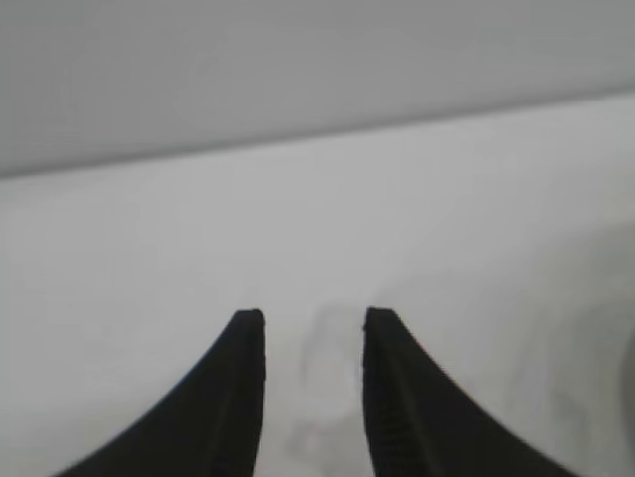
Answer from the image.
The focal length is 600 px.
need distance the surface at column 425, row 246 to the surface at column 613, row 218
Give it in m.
0.125 meters
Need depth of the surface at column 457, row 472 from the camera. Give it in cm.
7.3 centimeters
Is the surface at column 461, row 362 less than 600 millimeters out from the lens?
yes
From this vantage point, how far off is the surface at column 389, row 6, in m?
0.442 meters
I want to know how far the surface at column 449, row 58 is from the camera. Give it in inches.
18.8 inches
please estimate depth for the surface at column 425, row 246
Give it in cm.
37.9 centimeters
